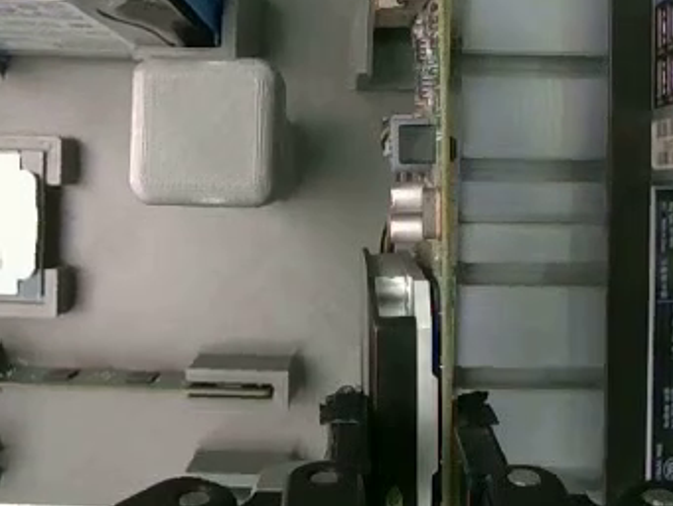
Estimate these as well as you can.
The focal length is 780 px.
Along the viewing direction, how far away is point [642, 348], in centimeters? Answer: 28.0 centimeters
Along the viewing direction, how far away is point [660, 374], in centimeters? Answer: 28.0 centimeters
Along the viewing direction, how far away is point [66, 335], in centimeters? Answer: 29.9 centimeters
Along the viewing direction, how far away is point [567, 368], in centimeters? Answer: 29.8 centimeters
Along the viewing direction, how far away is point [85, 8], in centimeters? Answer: 19.6 centimeters
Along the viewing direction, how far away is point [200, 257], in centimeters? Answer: 29.5 centimeters
